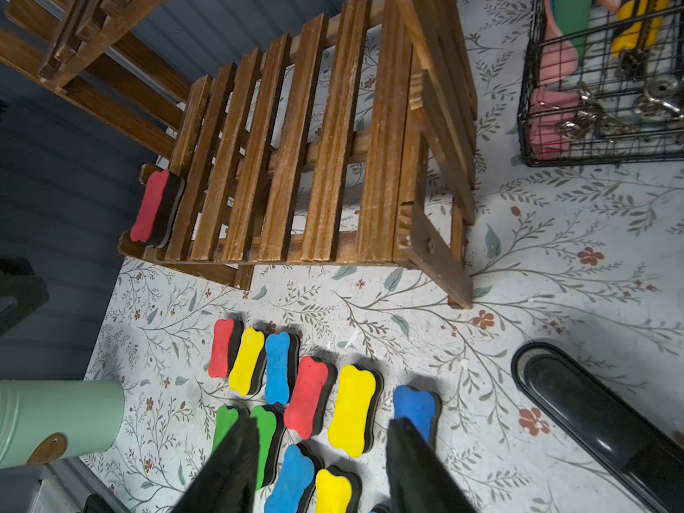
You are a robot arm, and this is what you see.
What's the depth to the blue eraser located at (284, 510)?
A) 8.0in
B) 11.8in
B
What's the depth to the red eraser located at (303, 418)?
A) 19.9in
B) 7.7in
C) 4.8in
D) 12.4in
D
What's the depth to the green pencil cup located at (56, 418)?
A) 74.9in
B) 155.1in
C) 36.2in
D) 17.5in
D
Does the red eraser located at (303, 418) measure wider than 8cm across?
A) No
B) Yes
A
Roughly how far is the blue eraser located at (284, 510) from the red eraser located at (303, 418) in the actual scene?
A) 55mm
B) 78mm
B
